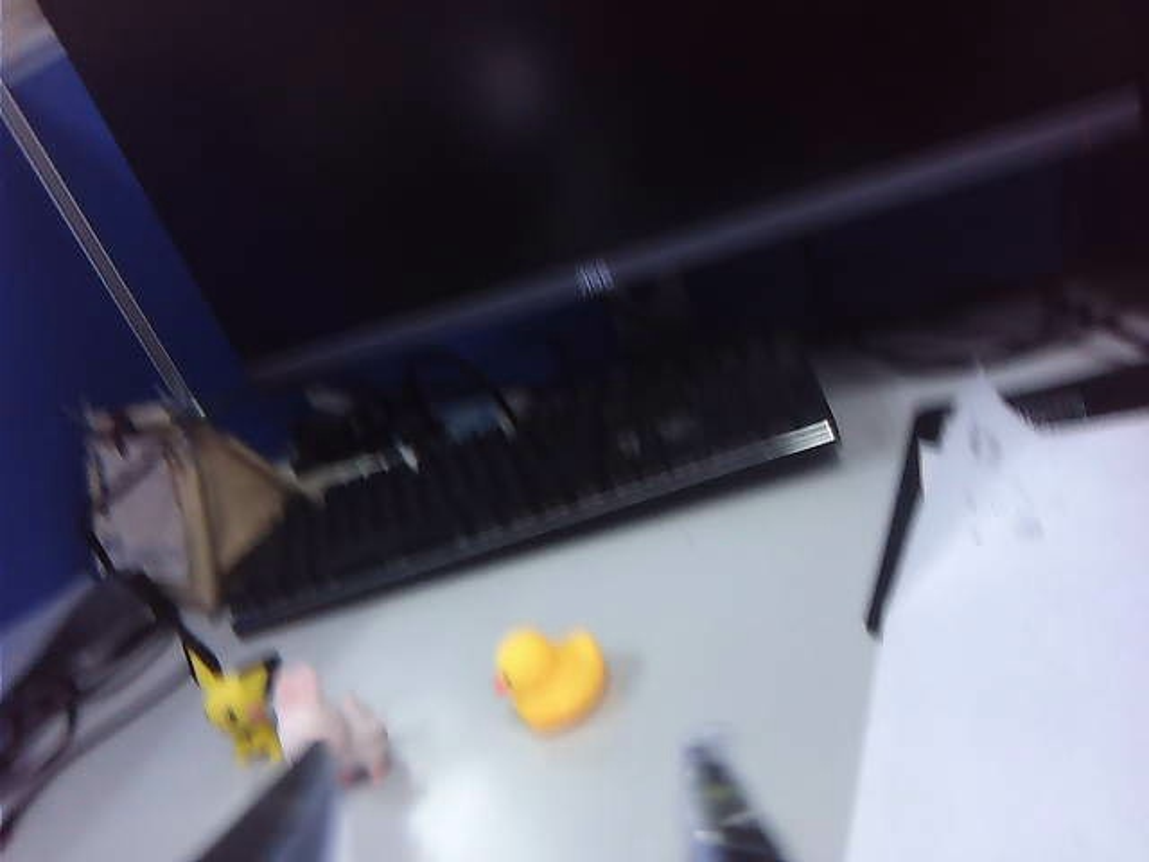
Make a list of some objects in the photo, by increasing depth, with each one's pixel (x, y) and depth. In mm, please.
white paper sheet: [1009, 721], 301 mm
yellow rubber duck: [550, 685], 381 mm
pink toy figurine: [356, 737], 395 mm
yellow pikachu figurine: [236, 703], 431 mm
black cable: [67, 755], 526 mm
black keyboard: [659, 428], 535 mm
black computer monitor: [340, 182], 537 mm
black cable: [929, 345], 580 mm
black cable: [43, 692], 605 mm
brown paper bag: [180, 501], 627 mm
black cable: [483, 383], 717 mm

